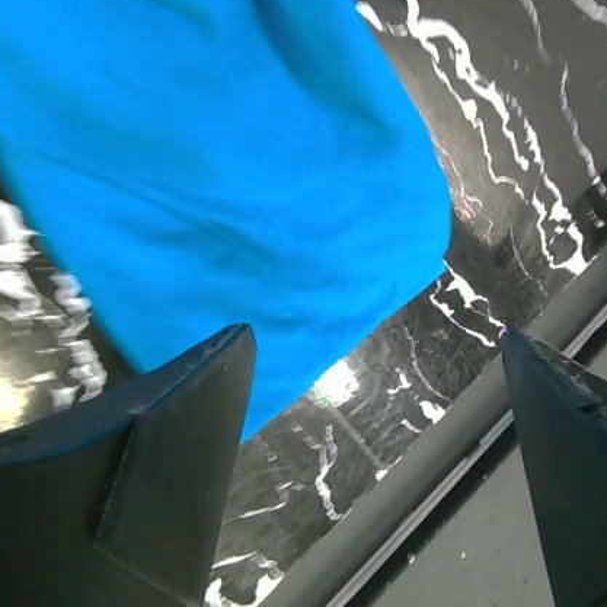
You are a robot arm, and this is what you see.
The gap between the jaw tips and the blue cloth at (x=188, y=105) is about ten centimetres.
